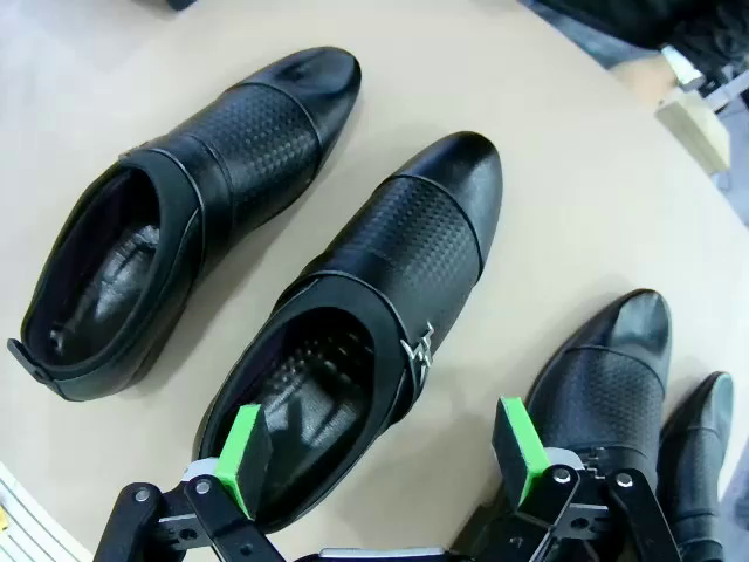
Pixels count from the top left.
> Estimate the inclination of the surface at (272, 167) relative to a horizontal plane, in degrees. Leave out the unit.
51
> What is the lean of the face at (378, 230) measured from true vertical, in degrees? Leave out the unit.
48
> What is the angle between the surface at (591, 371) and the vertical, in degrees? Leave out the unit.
47
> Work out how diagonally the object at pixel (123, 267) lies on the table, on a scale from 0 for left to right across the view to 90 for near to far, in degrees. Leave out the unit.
53
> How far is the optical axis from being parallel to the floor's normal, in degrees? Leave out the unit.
13
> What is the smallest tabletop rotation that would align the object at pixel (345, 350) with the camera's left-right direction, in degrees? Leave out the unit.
54
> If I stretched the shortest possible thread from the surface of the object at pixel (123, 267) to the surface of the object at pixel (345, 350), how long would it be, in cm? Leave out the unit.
3.8
